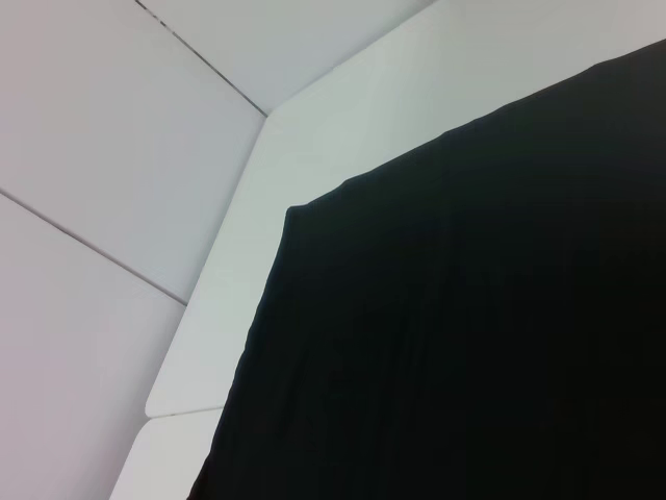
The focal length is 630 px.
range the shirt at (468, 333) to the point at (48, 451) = 0.561 metres.
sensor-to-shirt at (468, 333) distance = 0.501 metres.
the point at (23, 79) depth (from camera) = 0.838 metres.
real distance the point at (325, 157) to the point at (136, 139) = 0.291 metres.
